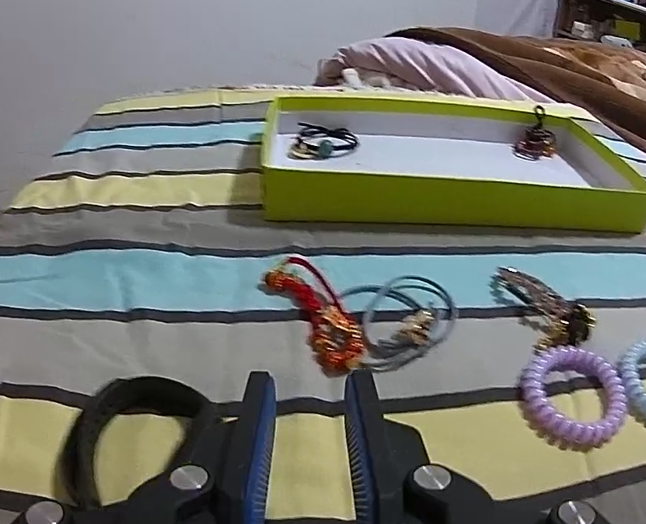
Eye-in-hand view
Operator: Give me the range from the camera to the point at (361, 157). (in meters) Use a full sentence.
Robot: The point at (361, 157) has a depth from the camera of 0.36m.
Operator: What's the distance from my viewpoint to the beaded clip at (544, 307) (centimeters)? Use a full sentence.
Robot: The range from the camera to the beaded clip at (544, 307) is 23cm.
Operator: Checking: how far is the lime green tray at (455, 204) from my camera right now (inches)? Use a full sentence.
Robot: Looking through the camera, the lime green tray at (455, 204) is about 11in away.
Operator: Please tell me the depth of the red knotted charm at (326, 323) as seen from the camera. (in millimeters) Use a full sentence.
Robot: In camera coordinates, the red knotted charm at (326, 323) has a depth of 212mm.
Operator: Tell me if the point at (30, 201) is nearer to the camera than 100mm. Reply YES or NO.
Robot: NO
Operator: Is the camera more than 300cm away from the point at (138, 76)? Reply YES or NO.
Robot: NO
